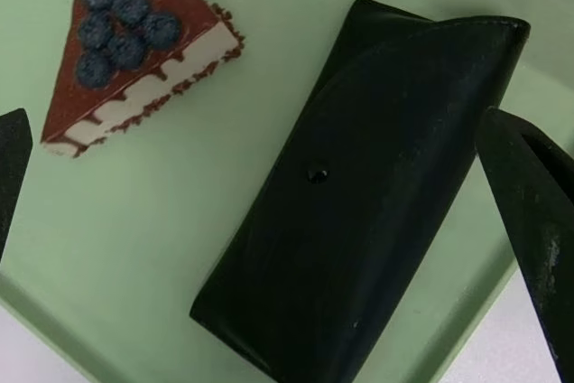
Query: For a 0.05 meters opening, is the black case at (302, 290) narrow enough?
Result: No
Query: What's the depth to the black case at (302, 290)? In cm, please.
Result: 22.5 centimeters
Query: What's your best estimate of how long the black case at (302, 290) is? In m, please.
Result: 0.154 meters
